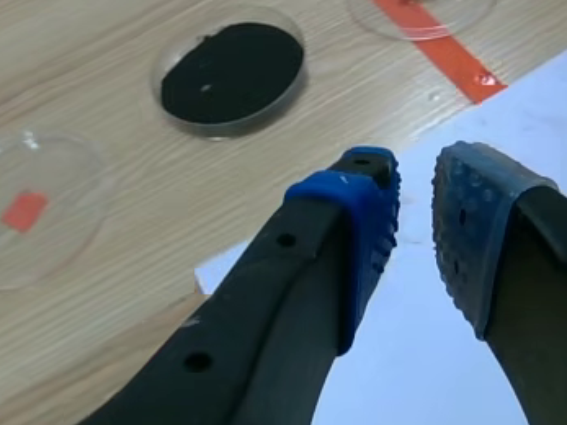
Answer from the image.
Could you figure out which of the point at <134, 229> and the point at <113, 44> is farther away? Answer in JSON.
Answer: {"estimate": "point at <113, 44>"}
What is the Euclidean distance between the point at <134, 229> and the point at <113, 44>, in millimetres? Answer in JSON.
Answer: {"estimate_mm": 132}
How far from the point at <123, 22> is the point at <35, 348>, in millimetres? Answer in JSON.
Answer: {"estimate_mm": 201}
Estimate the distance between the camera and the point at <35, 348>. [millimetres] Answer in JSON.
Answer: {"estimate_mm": 296}
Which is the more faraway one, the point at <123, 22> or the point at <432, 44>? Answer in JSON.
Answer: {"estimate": "point at <123, 22>"}
